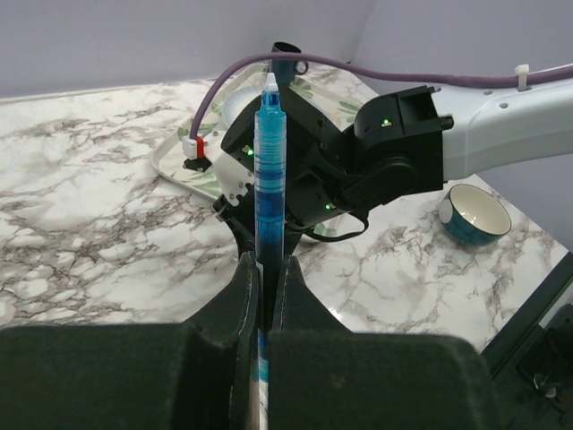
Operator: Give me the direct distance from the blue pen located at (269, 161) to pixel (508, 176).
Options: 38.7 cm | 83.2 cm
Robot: 83.2 cm
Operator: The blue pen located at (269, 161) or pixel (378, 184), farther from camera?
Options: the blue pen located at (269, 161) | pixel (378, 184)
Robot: pixel (378, 184)
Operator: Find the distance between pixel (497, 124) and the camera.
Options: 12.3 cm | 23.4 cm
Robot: 23.4 cm
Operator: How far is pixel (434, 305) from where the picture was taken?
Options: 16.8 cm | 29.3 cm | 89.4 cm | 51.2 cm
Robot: 51.2 cm
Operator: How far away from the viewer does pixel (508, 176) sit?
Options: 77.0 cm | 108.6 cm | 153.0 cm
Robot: 77.0 cm
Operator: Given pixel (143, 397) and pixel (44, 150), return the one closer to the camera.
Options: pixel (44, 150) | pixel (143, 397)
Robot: pixel (143, 397)
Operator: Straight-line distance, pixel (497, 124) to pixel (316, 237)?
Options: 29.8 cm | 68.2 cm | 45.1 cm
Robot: 29.8 cm
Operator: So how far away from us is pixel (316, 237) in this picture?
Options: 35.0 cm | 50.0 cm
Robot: 50.0 cm
